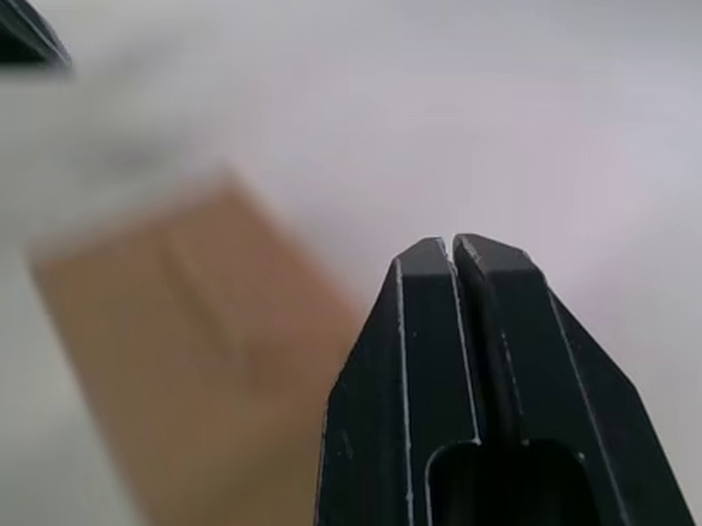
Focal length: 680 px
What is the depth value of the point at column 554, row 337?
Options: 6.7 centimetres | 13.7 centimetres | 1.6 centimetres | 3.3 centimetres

6.7 centimetres

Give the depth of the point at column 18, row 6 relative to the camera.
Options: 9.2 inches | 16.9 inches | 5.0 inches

9.2 inches

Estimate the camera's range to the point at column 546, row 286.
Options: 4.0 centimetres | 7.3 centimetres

7.3 centimetres

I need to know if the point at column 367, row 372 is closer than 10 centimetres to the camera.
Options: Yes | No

Yes

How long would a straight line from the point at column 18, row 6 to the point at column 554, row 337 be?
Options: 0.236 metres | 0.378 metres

0.236 metres

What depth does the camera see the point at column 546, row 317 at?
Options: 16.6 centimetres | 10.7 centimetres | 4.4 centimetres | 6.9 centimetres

6.9 centimetres

